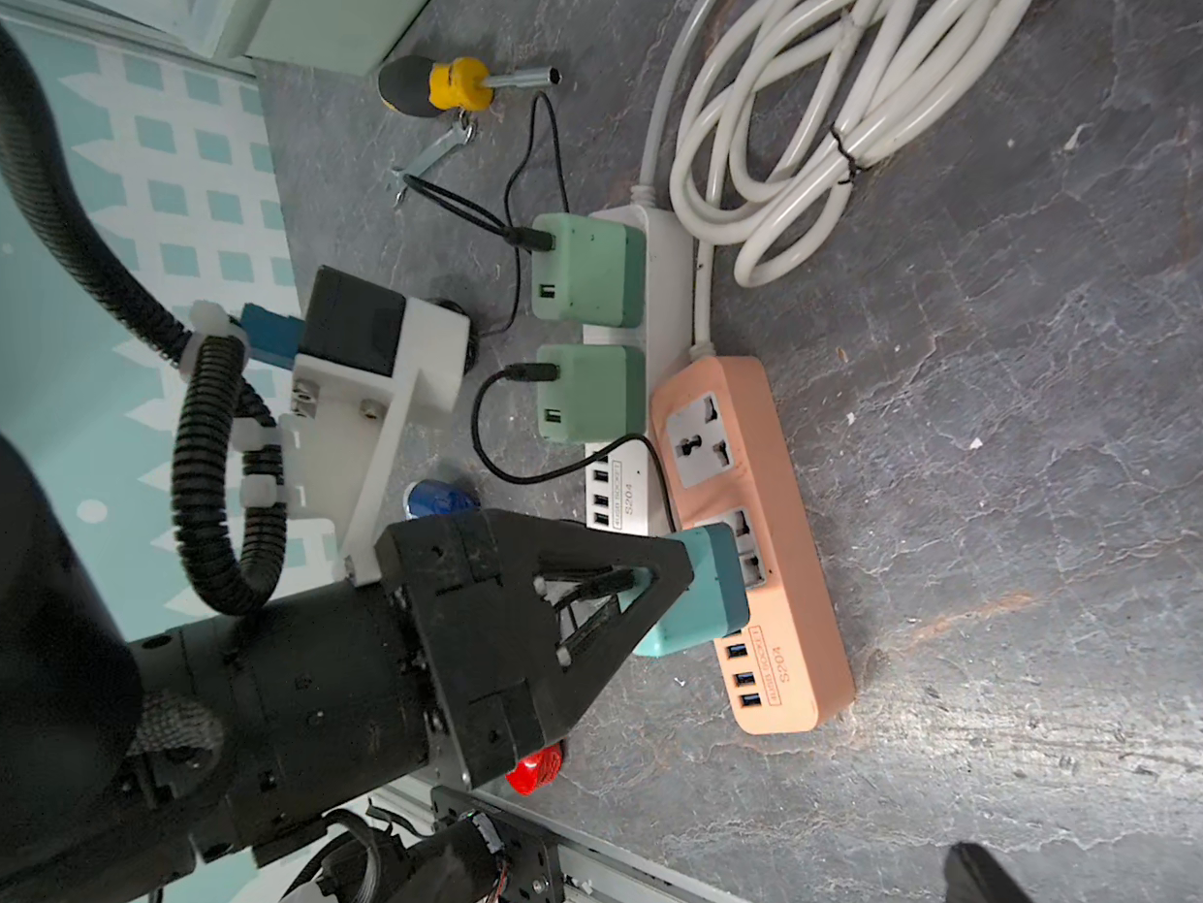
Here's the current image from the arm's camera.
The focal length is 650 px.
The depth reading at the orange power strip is 29.1 cm.
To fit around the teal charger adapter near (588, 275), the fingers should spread 5.0 cm.
